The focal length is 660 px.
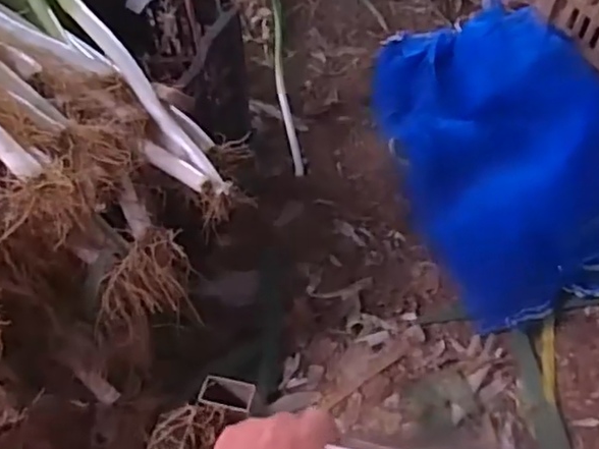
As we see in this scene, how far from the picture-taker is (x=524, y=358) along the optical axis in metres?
0.869

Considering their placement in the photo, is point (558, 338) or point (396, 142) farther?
point (396, 142)

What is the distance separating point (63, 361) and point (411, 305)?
46.6 centimetres

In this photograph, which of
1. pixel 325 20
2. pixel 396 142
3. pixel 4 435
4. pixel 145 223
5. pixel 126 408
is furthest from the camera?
pixel 325 20

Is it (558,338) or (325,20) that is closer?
(558,338)

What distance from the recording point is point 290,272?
95.5 centimetres

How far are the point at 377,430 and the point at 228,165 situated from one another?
1.216 feet

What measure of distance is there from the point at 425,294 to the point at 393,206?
0.156 meters

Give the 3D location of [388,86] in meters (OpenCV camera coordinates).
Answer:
(0.150, -0.233, 1.110)

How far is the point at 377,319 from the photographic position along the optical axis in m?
0.904

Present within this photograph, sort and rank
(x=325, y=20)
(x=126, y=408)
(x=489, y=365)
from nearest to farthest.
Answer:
(x=126, y=408) < (x=489, y=365) < (x=325, y=20)

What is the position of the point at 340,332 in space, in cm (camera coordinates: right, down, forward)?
(5.5, 14.5, 89.7)

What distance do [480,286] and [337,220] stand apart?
0.761ft

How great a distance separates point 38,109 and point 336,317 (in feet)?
1.578

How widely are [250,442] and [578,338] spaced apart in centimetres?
58.1

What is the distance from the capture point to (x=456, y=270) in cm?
94.0

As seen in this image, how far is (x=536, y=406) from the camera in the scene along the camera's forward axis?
2.753ft

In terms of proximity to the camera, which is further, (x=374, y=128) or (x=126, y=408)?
(x=374, y=128)

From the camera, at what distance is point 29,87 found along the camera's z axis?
0.667m

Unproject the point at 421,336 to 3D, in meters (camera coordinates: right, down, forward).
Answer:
(0.164, 0.150, 0.900)

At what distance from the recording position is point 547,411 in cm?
83.5

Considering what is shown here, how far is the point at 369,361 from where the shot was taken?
2.845ft

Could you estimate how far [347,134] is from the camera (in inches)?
43.50
